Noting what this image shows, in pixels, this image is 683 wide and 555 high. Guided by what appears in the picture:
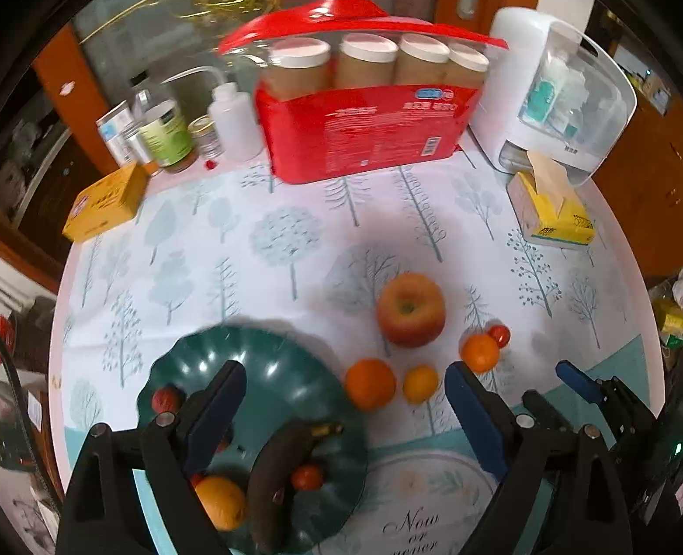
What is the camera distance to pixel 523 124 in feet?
0.857

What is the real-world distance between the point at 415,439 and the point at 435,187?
31.7 centimetres

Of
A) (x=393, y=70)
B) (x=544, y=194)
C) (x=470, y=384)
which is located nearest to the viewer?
(x=470, y=384)

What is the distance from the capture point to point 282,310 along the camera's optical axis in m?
0.274

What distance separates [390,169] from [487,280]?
7.97 inches

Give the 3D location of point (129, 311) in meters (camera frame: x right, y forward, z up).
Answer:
(-0.281, 0.272, -0.040)

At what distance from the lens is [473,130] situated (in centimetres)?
38.2

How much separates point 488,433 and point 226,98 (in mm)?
418

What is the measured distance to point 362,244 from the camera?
30.7 cm

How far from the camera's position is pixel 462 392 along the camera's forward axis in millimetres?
89

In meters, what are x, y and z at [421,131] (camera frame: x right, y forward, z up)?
(0.101, 0.297, 0.187)

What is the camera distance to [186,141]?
343 mm

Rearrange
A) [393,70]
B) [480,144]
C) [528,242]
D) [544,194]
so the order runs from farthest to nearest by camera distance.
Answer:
1. [480,144]
2. [528,242]
3. [544,194]
4. [393,70]

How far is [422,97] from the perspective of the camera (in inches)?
9.54

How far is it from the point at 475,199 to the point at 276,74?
30.1cm

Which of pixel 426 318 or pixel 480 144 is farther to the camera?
pixel 480 144

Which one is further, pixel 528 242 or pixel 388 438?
pixel 528 242

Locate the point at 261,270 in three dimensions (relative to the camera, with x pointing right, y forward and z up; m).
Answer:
(-0.090, 0.294, 0.009)

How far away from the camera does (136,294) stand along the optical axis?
282 millimetres

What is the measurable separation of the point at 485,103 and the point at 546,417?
42.2 cm

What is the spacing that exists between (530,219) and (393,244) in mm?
202

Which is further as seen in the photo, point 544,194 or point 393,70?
point 544,194

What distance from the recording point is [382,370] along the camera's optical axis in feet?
0.710
